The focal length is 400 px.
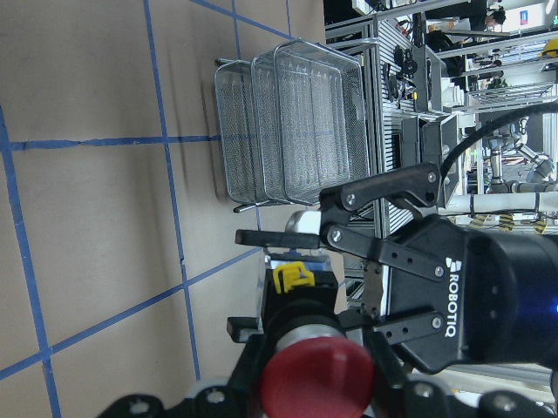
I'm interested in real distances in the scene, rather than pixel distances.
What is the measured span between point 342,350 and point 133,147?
53.2cm

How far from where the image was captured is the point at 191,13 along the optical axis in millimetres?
690

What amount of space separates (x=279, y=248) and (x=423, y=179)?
0.083 m

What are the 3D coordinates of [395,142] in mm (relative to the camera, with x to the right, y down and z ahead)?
(530, -318, 1880)

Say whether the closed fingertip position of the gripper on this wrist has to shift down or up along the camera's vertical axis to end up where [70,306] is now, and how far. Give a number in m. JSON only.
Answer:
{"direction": "down", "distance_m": 0.060}

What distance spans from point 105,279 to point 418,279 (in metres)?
0.458

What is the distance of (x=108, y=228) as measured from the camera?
21.51 inches

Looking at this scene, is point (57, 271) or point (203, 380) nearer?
point (57, 271)

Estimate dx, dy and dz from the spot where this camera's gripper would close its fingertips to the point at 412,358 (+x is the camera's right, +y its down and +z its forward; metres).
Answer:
(0.054, 0.017, 0.044)

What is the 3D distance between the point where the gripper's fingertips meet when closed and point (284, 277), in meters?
0.034

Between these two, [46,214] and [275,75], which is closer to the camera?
[46,214]

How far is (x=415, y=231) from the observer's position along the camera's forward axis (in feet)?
0.682

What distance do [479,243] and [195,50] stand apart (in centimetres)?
62.2

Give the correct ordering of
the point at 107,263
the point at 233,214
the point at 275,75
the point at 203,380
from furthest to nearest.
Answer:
1. the point at 233,214
2. the point at 203,380
3. the point at 275,75
4. the point at 107,263

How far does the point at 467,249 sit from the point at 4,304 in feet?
1.507

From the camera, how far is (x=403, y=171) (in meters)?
0.208

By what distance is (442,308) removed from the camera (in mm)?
207

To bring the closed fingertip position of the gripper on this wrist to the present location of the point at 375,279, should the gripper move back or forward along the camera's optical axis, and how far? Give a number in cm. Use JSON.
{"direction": "forward", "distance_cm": 4.0}

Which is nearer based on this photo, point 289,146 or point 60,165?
point 60,165

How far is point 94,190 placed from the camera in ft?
1.733

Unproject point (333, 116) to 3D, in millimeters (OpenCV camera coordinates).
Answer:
(107, -195, 834)

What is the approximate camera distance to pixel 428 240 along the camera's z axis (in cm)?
20.8

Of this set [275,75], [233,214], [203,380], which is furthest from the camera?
[233,214]

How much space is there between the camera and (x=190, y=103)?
0.687 m

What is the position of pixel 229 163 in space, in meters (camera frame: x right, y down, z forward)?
(-0.097, -0.089, 0.756)

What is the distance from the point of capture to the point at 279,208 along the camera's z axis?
952 mm

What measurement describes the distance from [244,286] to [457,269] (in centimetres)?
64.7
